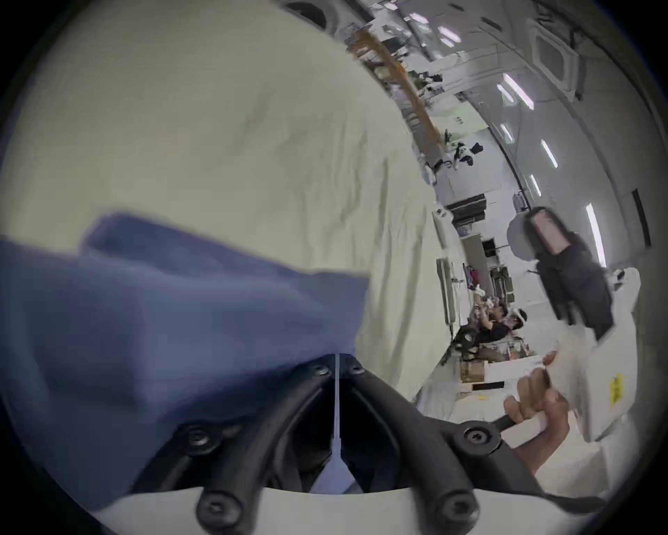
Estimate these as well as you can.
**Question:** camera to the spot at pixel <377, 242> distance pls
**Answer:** Approximately 23.6 cm.

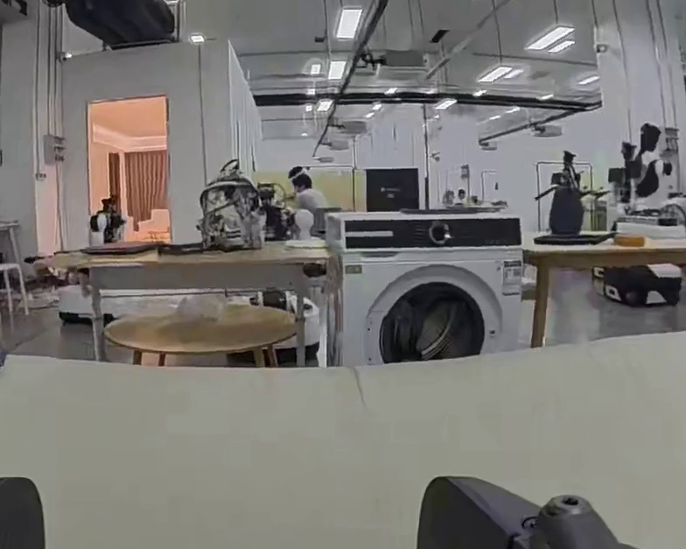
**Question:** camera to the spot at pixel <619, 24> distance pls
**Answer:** Approximately 579.9 cm.

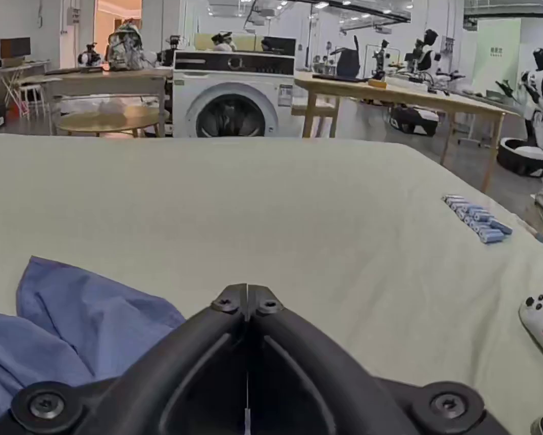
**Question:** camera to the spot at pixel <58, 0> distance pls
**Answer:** Approximately 348.2 cm.

